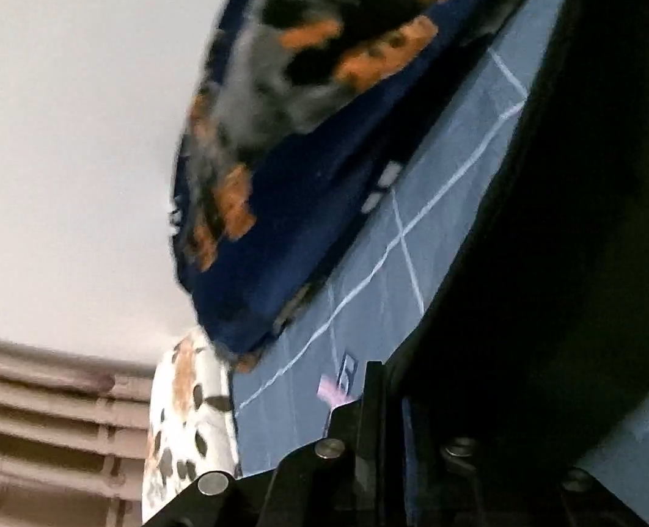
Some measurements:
The distance between the lens and point 124,477 is 863 millimeters.
Relative to the camera, point 156,206 sits at a depth of 546 millimeters.
The scene depth at point 229,460 is 631 millimeters.
Comparing point 172,94 and point 488,140, the smaller distance from the camera belongs to point 488,140.
